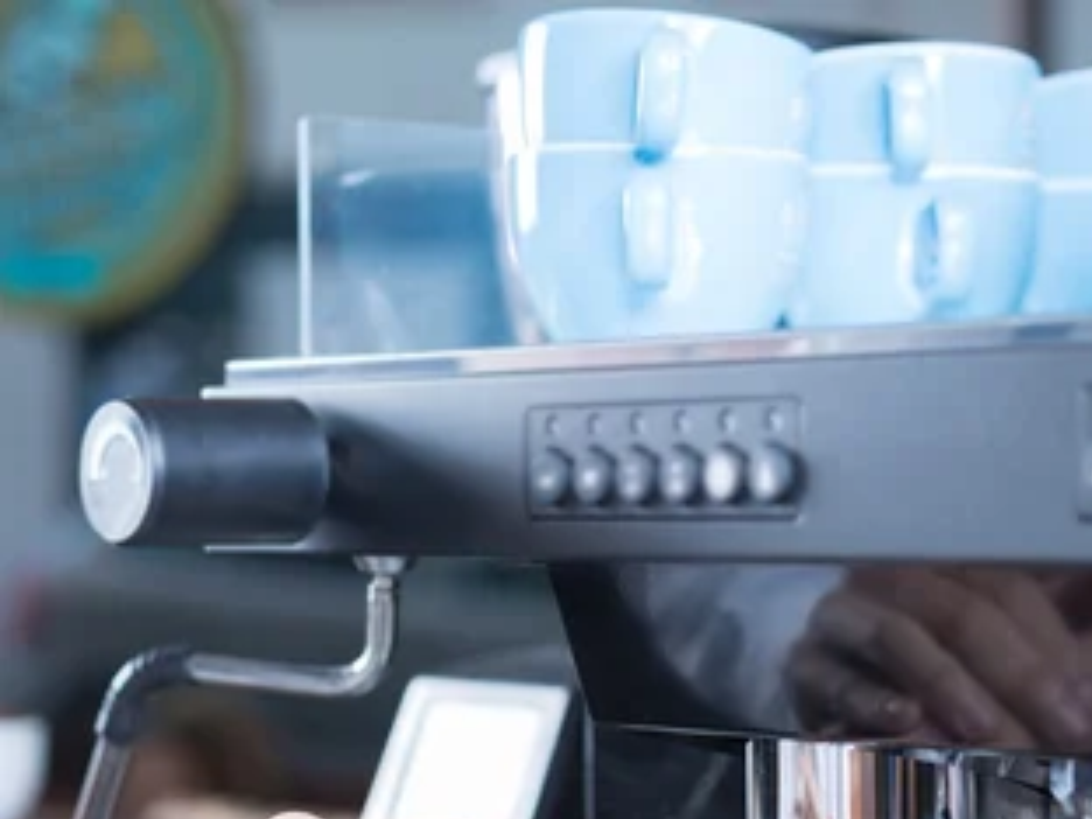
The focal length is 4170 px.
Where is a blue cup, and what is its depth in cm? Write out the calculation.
Position in the image: (656, 239)
Opposite edges: (512, 239), (806, 239)
Apparent size = 806 − 512 = 294 px
Real size ≈ 10.3 cm
Depth = focal length × real size ÷ apparent size = 4170 × 10.3 ÷ 294 = 146.1 cm
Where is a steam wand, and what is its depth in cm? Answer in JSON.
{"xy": [176, 677], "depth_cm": 170.0}
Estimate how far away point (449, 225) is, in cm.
175.3
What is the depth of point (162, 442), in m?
1.429
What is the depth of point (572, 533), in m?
1.374
